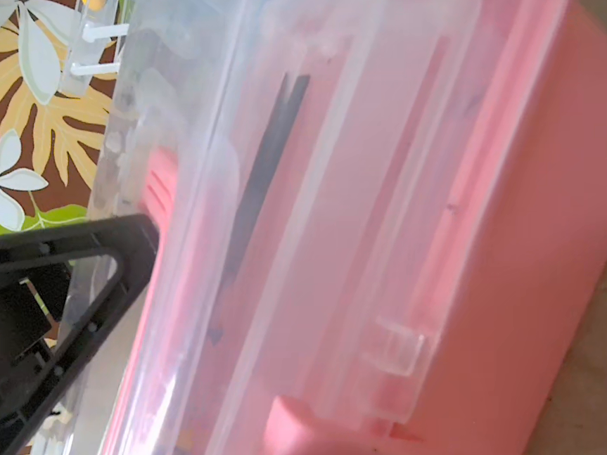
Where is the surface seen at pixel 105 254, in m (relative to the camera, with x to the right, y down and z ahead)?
(-0.060, 0.007, 0.137)

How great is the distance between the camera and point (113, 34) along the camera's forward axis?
0.353m

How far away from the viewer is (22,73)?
2.375 feet

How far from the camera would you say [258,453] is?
104 mm

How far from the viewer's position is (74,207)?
752mm

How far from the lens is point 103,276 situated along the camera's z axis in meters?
0.145

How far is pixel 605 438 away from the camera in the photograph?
146 millimetres

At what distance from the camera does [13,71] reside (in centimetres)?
71.5

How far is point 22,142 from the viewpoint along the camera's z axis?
28.02 inches

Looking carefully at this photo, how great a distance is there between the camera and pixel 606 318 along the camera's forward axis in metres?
0.155
